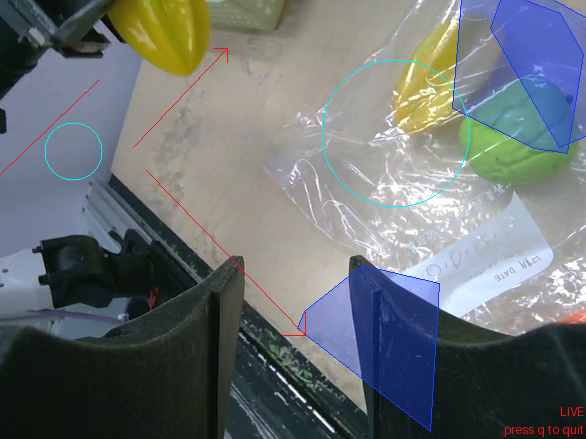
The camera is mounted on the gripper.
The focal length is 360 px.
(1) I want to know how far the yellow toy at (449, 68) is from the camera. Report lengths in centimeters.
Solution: 25.3 cm
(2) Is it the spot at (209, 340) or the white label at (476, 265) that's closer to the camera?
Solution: The spot at (209, 340)
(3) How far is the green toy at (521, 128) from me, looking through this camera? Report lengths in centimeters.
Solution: 21.2 cm
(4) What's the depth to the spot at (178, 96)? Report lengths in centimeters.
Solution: 56.3 cm
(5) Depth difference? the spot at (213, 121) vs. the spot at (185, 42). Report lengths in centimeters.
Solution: 27.1 cm
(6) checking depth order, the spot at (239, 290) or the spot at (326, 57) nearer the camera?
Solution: The spot at (239, 290)
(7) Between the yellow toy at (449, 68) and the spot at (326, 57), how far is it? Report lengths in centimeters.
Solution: 17.0 cm
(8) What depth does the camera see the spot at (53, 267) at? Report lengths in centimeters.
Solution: 42.5 cm
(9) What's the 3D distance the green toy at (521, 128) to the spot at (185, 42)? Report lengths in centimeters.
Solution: 21.6 cm
